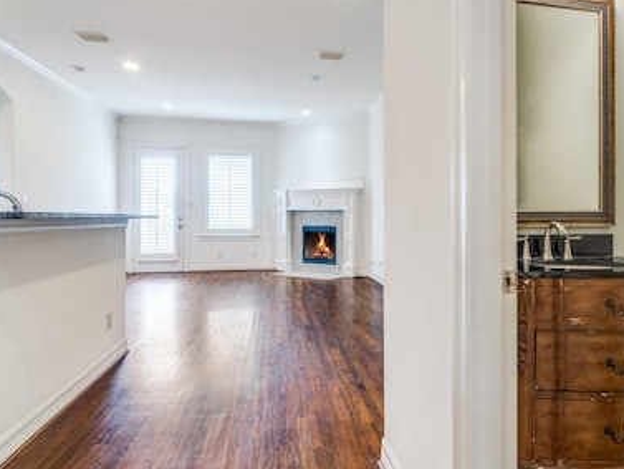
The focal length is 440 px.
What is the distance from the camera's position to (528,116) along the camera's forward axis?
1789 millimetres

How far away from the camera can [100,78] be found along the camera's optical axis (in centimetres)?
598

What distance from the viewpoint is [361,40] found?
428 cm

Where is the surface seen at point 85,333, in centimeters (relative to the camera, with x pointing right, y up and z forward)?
(-135, -60, 290)

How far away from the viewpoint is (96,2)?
3.79 meters

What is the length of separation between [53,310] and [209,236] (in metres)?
5.84

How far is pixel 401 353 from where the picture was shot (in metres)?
1.66

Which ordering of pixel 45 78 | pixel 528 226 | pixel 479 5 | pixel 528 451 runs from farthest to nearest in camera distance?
pixel 45 78 → pixel 528 226 → pixel 528 451 → pixel 479 5

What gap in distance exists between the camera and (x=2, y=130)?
5.20 m

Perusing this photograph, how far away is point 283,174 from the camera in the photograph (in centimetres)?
838

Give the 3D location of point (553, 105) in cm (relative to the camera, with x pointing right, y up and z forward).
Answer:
(108, 57, 179)

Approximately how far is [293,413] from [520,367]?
137cm

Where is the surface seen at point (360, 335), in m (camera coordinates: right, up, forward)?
(0.45, -0.87, 3.82)

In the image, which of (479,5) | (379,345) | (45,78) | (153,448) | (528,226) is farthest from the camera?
(45,78)

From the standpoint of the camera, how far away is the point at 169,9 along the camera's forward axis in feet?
12.5

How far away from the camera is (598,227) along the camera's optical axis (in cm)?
181

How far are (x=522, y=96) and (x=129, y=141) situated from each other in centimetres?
769

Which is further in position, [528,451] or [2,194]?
[2,194]

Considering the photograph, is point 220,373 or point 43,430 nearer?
point 43,430

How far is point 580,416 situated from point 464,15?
51.8 inches

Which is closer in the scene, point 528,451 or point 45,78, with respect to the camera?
point 528,451

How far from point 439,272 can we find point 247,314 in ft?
12.4

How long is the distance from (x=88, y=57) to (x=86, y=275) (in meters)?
3.37
